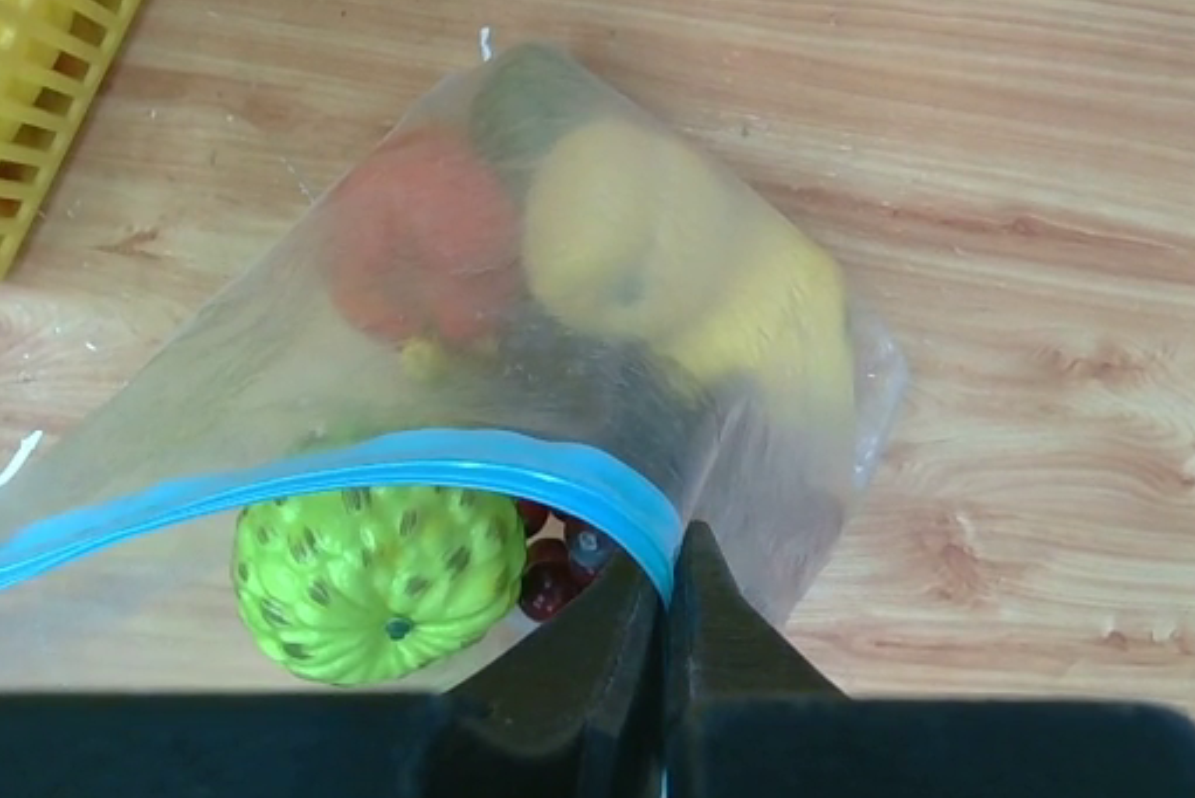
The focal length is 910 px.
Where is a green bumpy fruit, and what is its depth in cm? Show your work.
Position in the image: (363, 583)
Opposite edges: (240, 601), (523, 565)
Apparent span = √((523 − 240)² + (601 − 565)²) = 285 px
True span ≈ 6.9 cm
Depth = focal length × true span ÷ apparent span = 910 × 6.9 ÷ 285 = 22.0 cm
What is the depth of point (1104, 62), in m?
0.39
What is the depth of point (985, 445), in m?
0.39
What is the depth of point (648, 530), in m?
0.12
